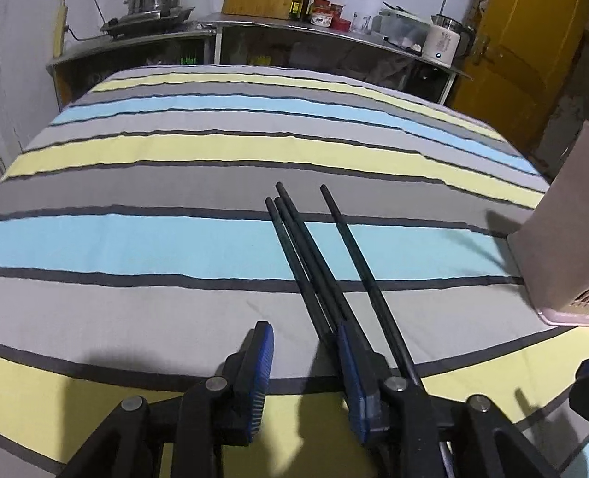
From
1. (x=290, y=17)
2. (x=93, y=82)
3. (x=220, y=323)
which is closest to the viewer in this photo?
(x=220, y=323)

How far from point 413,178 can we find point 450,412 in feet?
0.692

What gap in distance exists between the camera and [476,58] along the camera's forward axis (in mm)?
964

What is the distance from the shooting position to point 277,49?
1156 millimetres

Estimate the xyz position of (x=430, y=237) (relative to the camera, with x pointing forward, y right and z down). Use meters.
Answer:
(0.186, 0.097, -0.002)

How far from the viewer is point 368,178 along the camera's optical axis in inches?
8.68

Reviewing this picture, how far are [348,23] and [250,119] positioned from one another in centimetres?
127.4

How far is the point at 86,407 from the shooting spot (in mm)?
84

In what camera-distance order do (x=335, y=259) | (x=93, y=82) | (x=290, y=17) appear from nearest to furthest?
(x=335, y=259)
(x=93, y=82)
(x=290, y=17)

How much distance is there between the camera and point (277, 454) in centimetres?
9.0

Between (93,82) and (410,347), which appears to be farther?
(93,82)

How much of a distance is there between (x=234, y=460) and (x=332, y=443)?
0.137ft

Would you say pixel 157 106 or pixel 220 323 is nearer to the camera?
pixel 220 323

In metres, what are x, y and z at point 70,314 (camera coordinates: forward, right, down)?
(0.110, -0.119, 0.037)

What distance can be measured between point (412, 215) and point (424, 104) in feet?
1.158

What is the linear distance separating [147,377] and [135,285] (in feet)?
0.163

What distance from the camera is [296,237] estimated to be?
166 mm

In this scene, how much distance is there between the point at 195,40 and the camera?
83.3cm

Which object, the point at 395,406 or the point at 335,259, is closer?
the point at 395,406

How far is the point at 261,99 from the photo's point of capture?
30.1 centimetres

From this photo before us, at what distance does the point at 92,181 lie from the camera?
6.85 inches

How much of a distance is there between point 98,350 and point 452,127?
1.640 ft

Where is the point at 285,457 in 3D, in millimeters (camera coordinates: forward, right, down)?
(89, -5, 88)
